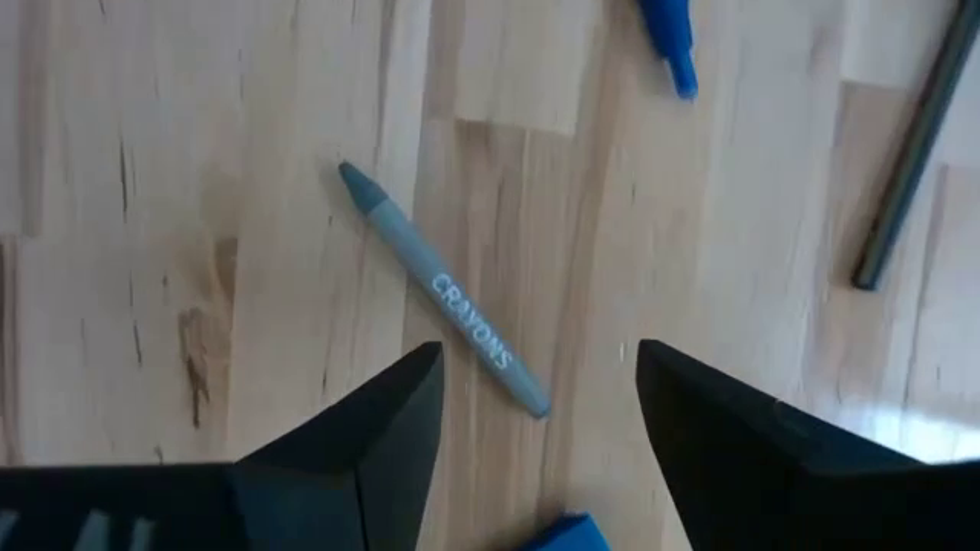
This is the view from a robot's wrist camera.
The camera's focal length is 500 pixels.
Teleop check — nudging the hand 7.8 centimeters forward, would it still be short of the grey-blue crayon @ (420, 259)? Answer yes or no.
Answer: No
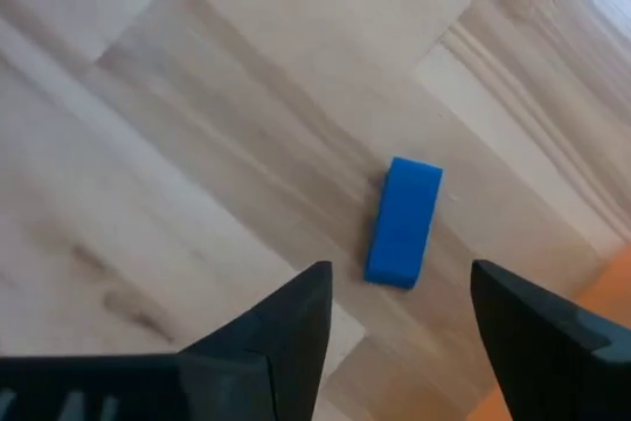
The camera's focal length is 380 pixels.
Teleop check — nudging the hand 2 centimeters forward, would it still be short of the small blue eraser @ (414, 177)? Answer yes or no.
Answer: Yes
